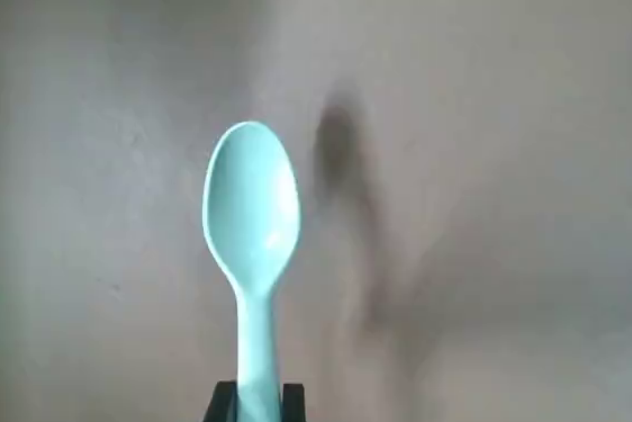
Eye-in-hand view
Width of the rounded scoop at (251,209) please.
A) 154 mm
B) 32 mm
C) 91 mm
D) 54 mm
B)
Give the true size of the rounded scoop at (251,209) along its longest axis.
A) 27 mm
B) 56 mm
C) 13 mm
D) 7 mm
B)
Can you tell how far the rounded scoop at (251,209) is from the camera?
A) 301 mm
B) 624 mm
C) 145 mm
C)
